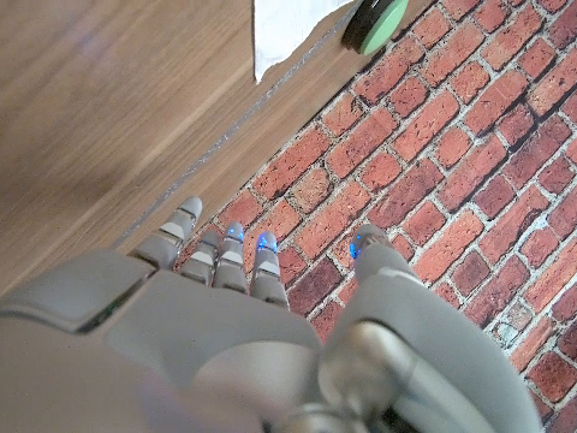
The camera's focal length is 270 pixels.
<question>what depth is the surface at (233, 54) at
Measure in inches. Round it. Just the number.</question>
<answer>8</answer>
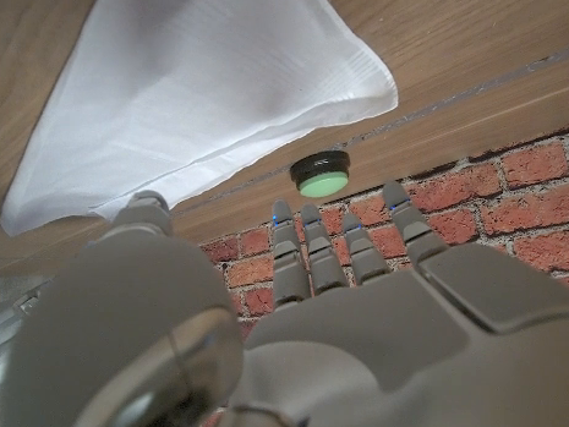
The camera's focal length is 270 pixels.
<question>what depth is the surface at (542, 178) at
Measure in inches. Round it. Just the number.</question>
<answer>18</answer>
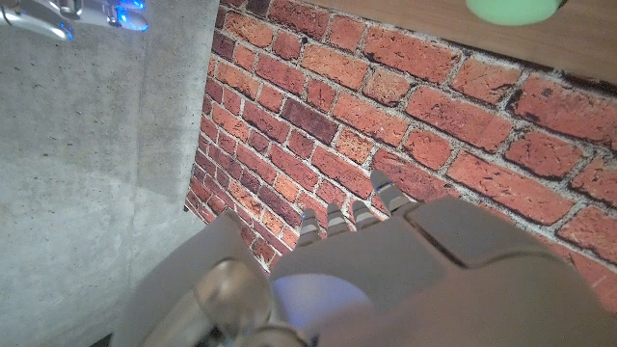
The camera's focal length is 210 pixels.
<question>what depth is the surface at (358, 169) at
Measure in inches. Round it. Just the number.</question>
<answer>21</answer>
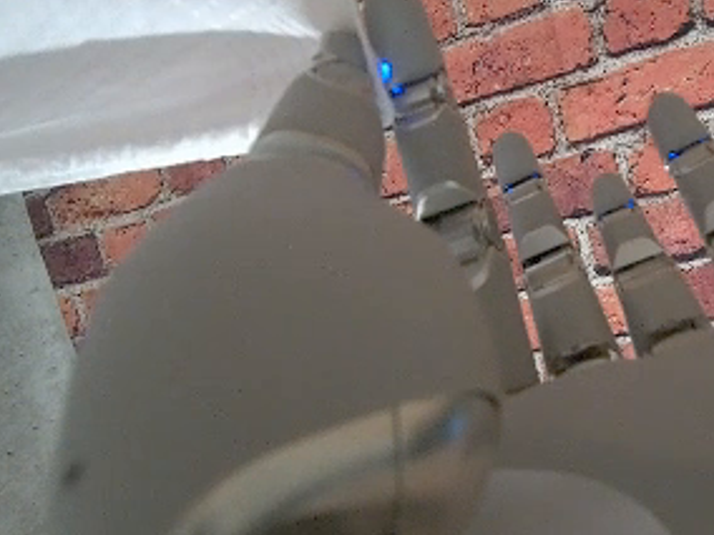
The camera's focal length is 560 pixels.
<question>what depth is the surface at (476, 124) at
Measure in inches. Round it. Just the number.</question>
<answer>24</answer>
